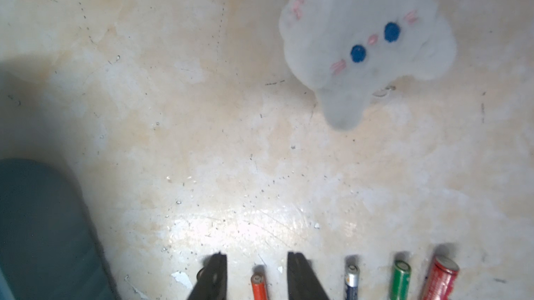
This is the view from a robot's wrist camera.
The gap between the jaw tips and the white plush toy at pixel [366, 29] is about 10.5 centimeters.
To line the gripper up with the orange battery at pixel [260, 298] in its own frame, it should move 0.6 centimeters right and 8.9 centimeters down.
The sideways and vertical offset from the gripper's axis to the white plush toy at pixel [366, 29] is 4.7 centimeters right and 8.0 centimeters up.
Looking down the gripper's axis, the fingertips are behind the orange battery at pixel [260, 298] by 4.3 centimeters.
